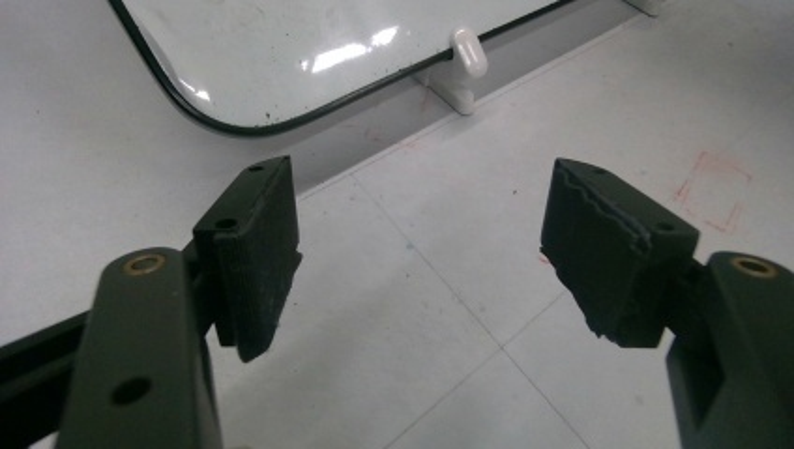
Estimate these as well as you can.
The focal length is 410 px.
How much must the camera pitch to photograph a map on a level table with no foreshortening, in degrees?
Approximately 32 degrees.
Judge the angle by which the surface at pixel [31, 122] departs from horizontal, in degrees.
Approximately 0 degrees.
